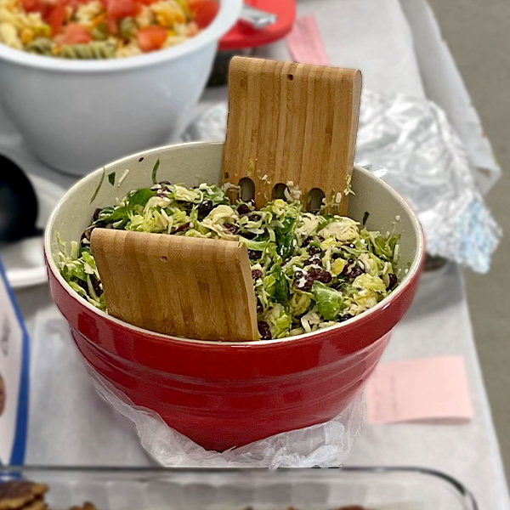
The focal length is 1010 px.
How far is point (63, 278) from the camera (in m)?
0.733
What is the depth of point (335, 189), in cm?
77.4
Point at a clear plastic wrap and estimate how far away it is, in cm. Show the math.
Position in the image: (251, 454)
Opposite edges: (100, 395), (350, 446)
Span in pixels = √((350 - 100)² + (446 - 395)²) = 255 px
Real span ≈ 20.8 cm
Depth = focal length × real span / span in pixels = 1010 × 20.8 / 255 = 82.4 cm
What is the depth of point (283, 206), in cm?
78.2
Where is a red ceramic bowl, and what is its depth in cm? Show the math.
Position in the image: (231, 369)
Opposite edges: (50, 285), (379, 356)
Span in pixels = √((379 - 50)² + (356 - 285)²) = 337 px
Real span ≈ 25.0 cm
Depth = focal length × real span / span in pixels = 1010 × 25.0 / 337 = 74.9 cm
